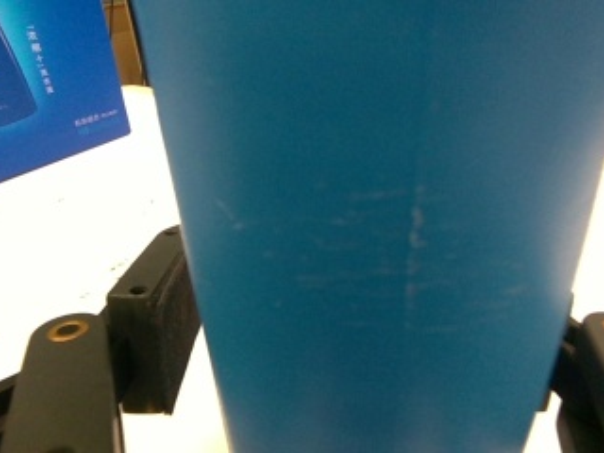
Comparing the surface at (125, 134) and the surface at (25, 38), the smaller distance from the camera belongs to the surface at (25, 38).
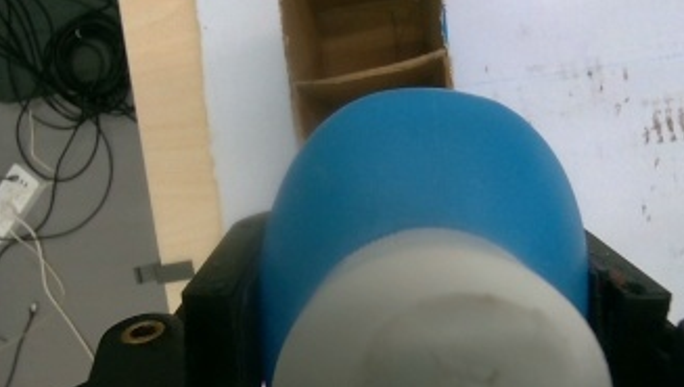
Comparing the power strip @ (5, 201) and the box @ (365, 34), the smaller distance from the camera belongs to the box.
